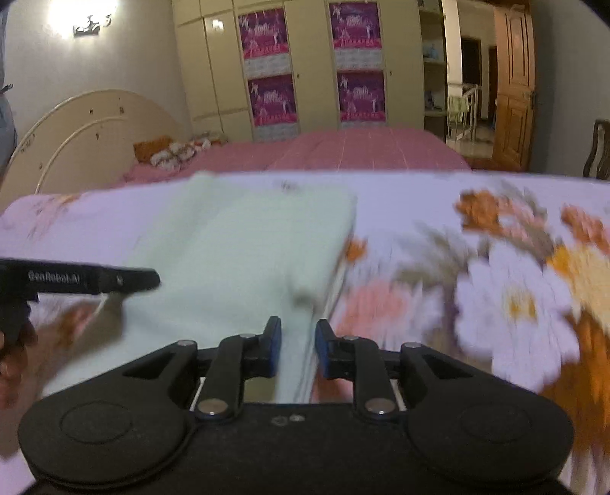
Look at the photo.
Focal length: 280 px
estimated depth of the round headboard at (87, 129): 1.131 m
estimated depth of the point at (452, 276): 0.207 m
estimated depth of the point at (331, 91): 2.117 m
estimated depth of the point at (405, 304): 0.192 m
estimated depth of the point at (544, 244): 0.217 m
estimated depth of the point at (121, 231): 0.330 m
